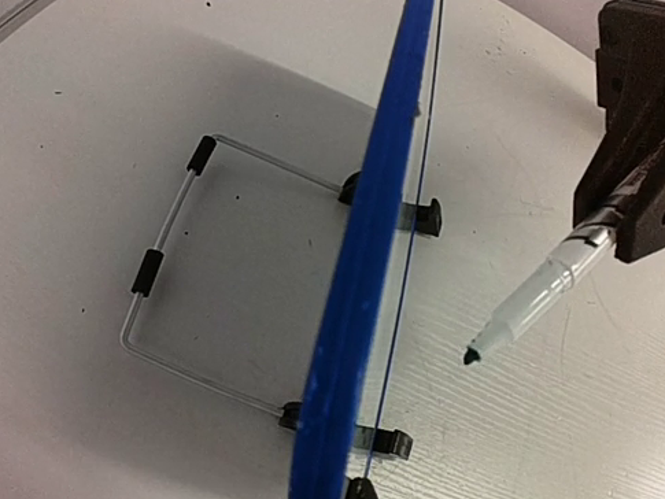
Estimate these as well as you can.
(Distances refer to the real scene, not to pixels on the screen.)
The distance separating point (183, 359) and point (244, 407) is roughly 0.04 m.
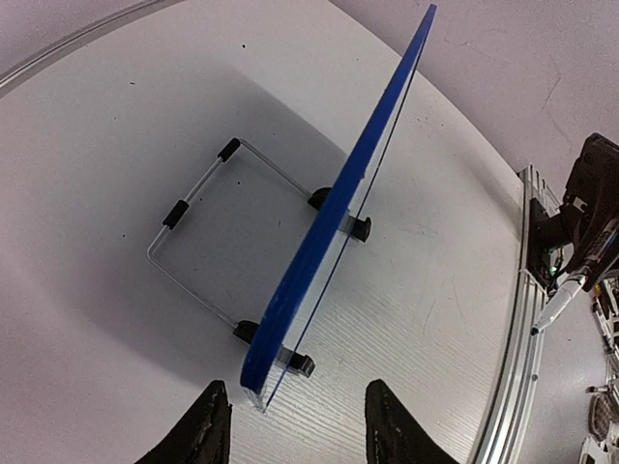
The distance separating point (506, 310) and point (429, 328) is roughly 0.18 m.
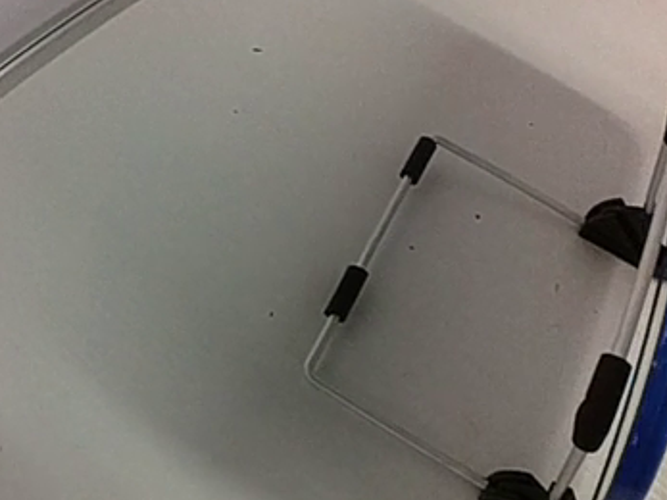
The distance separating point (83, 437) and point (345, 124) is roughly 0.22 m.
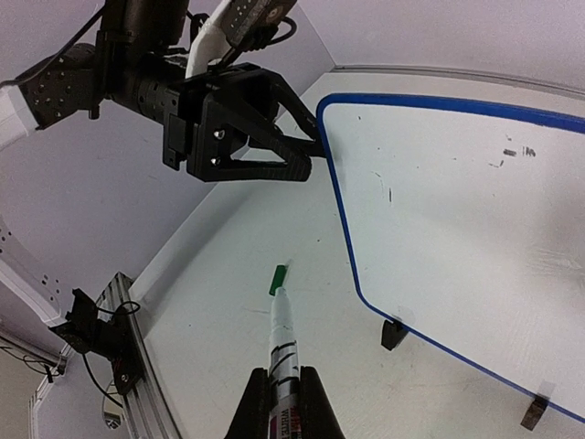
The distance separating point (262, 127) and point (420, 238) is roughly 0.12 m.
